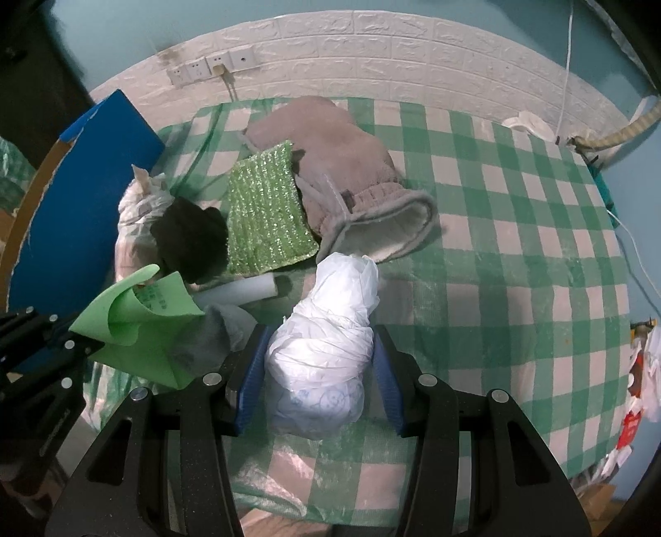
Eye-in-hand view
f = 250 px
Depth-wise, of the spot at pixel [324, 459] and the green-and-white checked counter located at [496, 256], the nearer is the spot at pixel [324, 459].
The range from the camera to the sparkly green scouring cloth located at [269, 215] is 0.192 m.
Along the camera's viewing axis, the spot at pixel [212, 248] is 0.192 m out.
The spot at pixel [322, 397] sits 0.092 m from the camera.
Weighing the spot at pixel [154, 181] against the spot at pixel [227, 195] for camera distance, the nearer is the spot at pixel [154, 181].
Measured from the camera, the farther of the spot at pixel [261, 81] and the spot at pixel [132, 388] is the spot at pixel [261, 81].
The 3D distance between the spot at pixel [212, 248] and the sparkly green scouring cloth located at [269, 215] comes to 0.053 m.
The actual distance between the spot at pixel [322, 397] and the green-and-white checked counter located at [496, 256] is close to 0.197 m.
